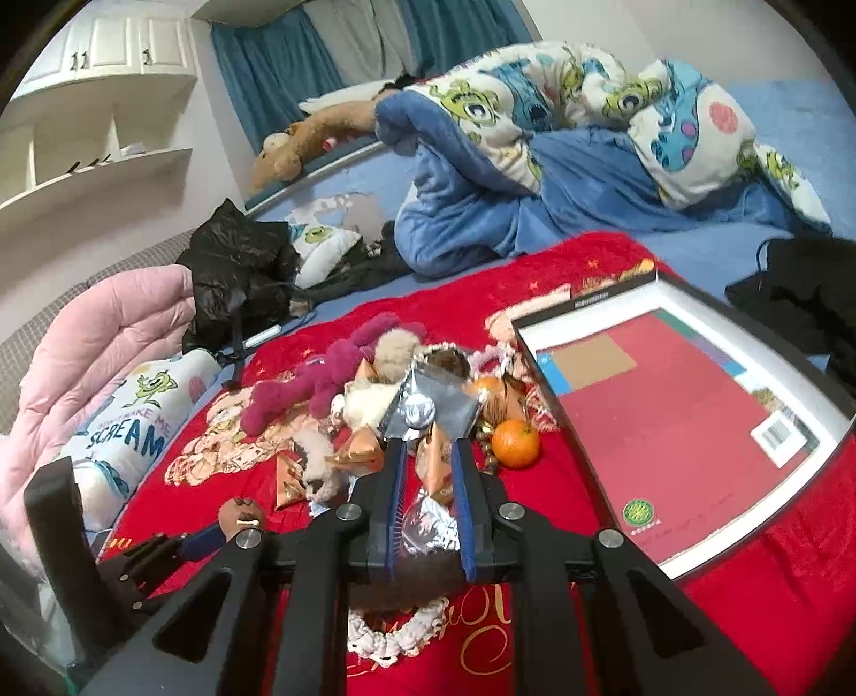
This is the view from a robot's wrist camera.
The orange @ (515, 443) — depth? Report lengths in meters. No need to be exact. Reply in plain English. Looking through the camera, the orange @ (515, 443) is about 0.24 meters away.
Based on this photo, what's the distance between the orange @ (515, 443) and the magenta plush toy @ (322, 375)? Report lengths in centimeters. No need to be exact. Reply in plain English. Measured point to point, the orange @ (515, 443) and the magenta plush toy @ (322, 375) are 28 centimeters apart.
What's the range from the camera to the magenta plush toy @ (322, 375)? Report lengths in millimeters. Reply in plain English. From where the picture was taken, the magenta plush toy @ (322, 375) is about 420 millimeters away.
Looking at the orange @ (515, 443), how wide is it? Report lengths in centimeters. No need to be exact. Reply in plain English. A grasp on the orange @ (515, 443) requires a jaw opening of about 4 centimeters.
